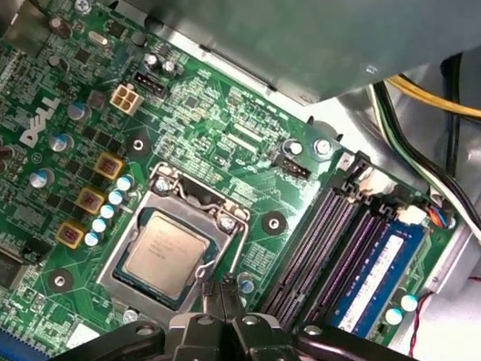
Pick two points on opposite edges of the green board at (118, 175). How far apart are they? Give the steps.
Actual size: about 15.8 cm
Endpoints: (24, 340), (188, 56)
Apparent size = sqrt((188 - 24)^2 + (340 - 56)^2) = 328 px
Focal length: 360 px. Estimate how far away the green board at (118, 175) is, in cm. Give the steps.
Depth = focal length * actual size / apparent size = 360 * 15.8 / 328 = 17.3 cm
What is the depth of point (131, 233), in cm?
16.8
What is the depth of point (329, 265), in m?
0.17
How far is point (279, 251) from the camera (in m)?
0.17
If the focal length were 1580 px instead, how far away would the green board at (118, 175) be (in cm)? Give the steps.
Depth = focal length * actual size / apparent size = 1580 * 15.8 / 328 = 76.1 cm
